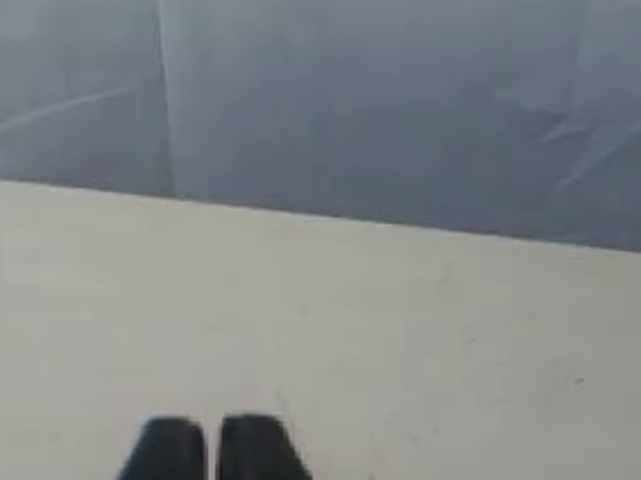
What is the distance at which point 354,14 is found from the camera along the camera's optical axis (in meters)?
0.662

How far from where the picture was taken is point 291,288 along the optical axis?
557mm

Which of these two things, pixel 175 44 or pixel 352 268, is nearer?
pixel 352 268

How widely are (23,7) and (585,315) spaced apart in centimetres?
40.1

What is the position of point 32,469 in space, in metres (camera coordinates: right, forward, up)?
(-0.120, 0.462, -0.096)

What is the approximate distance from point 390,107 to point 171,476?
0.612m

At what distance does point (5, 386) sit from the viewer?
0.496 m

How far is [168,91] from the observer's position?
0.729 m

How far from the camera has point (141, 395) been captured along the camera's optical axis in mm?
497

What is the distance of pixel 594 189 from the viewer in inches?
28.00

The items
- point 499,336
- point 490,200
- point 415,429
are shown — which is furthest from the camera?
point 490,200

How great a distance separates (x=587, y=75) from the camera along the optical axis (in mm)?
660

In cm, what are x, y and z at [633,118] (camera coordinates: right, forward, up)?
(18.2, 67.3, 7.1)

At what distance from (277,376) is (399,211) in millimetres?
267

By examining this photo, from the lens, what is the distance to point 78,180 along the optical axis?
0.800m

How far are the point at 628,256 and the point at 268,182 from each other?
10.32 inches

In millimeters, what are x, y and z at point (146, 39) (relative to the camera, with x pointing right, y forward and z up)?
(-112, 705, 129)

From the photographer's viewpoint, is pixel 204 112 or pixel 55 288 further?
pixel 204 112

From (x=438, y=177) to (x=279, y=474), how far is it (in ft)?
2.081

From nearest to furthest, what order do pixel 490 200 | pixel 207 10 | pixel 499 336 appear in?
pixel 499 336 < pixel 207 10 < pixel 490 200

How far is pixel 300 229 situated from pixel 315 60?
0.467 feet

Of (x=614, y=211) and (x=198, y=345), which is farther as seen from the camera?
(x=614, y=211)

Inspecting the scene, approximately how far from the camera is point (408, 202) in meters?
0.748
